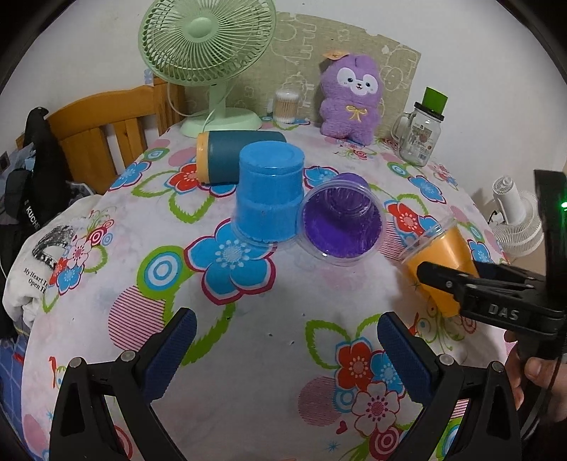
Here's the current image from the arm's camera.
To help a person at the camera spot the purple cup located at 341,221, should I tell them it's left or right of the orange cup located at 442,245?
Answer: left
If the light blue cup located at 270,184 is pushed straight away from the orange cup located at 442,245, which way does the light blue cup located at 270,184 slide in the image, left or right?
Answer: left
